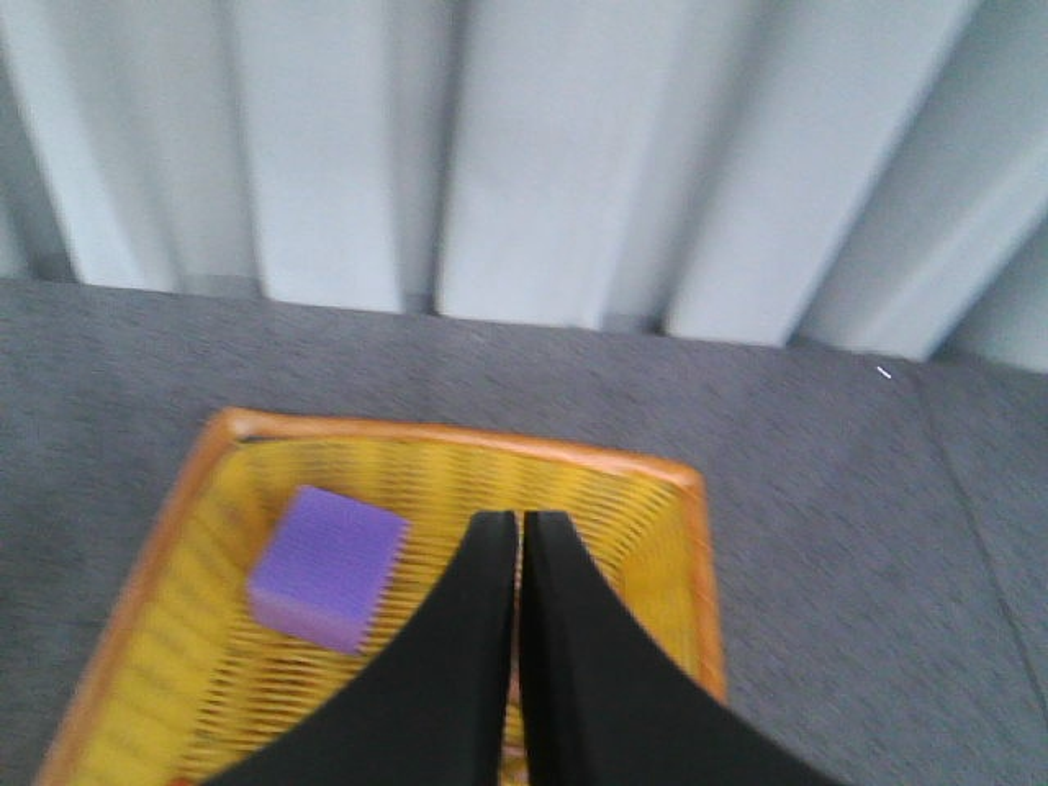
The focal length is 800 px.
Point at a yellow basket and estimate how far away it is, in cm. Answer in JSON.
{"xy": [190, 686], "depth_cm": 40.2}
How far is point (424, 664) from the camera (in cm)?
7.3
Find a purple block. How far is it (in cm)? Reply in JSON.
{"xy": [318, 580], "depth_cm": 40.0}
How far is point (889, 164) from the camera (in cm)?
53.9
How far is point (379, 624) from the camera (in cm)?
45.0
